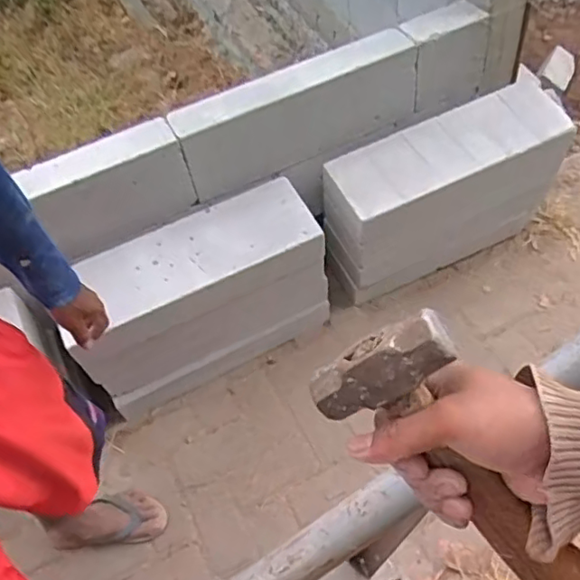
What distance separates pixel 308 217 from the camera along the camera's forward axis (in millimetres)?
1338

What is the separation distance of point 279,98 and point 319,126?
0.12 metres

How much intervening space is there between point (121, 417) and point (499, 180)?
1.07 meters

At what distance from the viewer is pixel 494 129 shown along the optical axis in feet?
4.60

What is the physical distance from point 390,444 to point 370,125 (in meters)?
1.22

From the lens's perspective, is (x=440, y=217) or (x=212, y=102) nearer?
(x=212, y=102)

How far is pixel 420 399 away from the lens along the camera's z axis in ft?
1.16

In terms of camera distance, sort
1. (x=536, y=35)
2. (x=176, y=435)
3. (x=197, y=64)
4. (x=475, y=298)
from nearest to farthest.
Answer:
(x=176, y=435), (x=475, y=298), (x=536, y=35), (x=197, y=64)

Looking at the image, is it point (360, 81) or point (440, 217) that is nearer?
point (360, 81)

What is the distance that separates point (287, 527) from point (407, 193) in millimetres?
783

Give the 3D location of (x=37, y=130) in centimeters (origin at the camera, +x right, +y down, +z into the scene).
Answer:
(-93.7, -59.2, 225.6)

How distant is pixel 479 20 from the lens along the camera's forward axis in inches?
54.52

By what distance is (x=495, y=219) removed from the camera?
1601 mm

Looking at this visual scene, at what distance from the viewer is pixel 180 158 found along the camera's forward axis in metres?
1.29

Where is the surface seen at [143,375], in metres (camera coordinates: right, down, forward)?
(-0.347, 0.202, 1.435)

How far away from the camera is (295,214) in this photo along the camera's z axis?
1.34 metres

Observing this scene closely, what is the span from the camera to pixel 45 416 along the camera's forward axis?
92.7 centimetres

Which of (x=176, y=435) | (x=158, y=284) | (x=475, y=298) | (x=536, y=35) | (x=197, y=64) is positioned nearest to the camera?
(x=158, y=284)

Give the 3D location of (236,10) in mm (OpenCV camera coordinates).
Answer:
(-218, -1131, 2460)

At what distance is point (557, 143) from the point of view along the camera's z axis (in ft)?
4.55

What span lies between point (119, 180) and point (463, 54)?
0.86 metres

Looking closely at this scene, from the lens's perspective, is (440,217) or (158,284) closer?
(158,284)

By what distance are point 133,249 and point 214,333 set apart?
28.6cm
